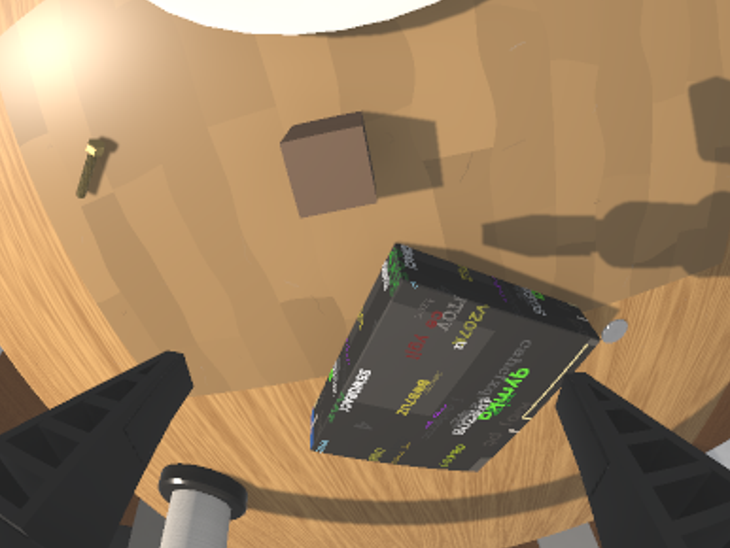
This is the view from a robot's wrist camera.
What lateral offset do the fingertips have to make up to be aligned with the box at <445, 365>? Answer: Approximately 0.026 m to the right.
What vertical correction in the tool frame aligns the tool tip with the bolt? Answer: A correction of 0.049 m up.
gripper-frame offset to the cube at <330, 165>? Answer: The fingertips need to go 0.021 m to the left, 0.040 m up and 0.076 m forward.
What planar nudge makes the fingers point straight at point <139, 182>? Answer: Shift it 0.127 m to the left and 0.035 m up.
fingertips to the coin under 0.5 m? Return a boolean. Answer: true
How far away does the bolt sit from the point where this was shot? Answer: Its depth is about 0.148 m.
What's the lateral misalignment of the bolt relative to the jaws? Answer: My estimate is 0.148 m to the left.
